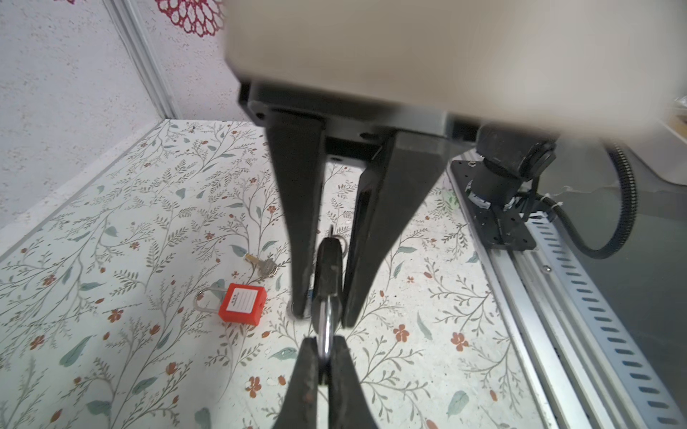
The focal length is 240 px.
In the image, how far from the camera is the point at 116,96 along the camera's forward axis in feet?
1.886

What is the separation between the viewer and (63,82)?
1.538ft

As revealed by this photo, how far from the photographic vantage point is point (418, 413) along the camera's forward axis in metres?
0.228

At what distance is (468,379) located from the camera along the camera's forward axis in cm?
24.5

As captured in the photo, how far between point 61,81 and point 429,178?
0.702 meters

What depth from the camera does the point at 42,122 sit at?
1.445 feet

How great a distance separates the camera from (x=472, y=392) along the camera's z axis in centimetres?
23.8

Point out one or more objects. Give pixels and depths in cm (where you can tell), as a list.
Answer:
- black padlock (329, 267)
- small ring (341, 241)
- silver shackle (326, 329): 8.6 cm
- table (149, 222): 40.6 cm

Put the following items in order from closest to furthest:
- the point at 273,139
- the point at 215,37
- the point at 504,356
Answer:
the point at 273,139 → the point at 504,356 → the point at 215,37

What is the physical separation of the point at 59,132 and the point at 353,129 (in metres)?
0.662

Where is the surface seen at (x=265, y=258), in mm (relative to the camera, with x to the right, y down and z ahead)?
(-84, 63, 350)

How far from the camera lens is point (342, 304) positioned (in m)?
0.097

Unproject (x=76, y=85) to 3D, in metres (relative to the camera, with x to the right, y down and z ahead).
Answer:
(-0.502, -0.243, 0.489)

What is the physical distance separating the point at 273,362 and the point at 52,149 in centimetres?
57.1

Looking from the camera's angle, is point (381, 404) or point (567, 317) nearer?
point (381, 404)

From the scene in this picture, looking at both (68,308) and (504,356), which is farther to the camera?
(68,308)

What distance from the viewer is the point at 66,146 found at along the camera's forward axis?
48.2 centimetres
